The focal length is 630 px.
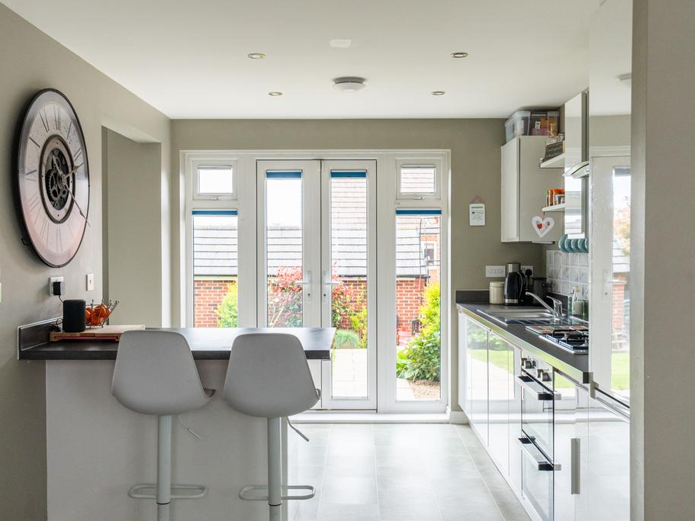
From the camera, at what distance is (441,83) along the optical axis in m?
4.00

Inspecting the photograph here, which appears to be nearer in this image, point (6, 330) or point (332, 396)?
point (6, 330)

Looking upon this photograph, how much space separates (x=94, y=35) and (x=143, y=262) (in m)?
2.10

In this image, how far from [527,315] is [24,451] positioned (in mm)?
3123

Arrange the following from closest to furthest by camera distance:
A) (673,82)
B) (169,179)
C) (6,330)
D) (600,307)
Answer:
1. (673,82)
2. (600,307)
3. (6,330)
4. (169,179)

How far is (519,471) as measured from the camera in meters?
3.35

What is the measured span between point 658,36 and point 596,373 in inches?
45.0

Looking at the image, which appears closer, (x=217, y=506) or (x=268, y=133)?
(x=217, y=506)

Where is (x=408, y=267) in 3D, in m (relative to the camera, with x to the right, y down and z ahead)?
(0.51, 0.06, 5.26)

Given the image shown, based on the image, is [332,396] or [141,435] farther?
[332,396]

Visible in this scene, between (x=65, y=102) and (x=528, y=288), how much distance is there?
3.51 meters

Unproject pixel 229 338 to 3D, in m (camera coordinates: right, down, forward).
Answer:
(-0.57, 0.38, 3.06)

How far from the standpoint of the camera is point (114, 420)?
116 inches

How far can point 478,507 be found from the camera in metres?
3.45

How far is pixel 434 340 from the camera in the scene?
209 inches

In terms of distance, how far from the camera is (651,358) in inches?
68.7

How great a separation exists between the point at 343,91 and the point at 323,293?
1.86 m

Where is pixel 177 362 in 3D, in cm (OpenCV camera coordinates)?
(-69, 42, 257)

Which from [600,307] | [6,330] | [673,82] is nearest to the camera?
[673,82]

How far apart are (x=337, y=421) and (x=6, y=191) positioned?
326 centimetres

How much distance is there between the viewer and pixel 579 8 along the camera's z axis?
273cm

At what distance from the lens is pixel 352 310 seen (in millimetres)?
5294

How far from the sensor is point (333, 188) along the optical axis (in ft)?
17.2
